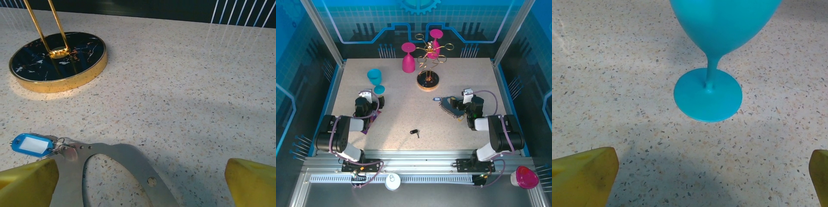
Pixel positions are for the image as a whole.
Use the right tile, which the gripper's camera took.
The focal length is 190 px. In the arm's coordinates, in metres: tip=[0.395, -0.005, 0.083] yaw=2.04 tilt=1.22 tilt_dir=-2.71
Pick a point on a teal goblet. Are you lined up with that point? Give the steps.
Teal goblet: at (708, 94)
Spot straight below the gripper: (703, 197)
Offset right in the image ≈ 0.001 m
Offset up in the image ≈ 0.098 m
Image right, in the arm's axes = (cos(yaw), sin(yaw)) = (cos(2.04), sin(2.04)) = (-0.452, 0.892)
Image up, in the arm's axes = (-sin(yaw), cos(yaw)) = (-0.892, -0.452)
Move = offset right * image right + offset up * image up = 0.001 * (-0.452, 0.892) + 0.098 * (-0.892, -0.452) = (-0.088, -0.043) m
Target = tip + move = (0.395, -0.005) + (-0.088, -0.043) = (0.307, -0.048) m
Distance to move = sqrt((-0.088)^2 + (-0.043)^2) = 0.098 m
Lined up (within 0.02 m)? 0.098 >= 0.02, so no
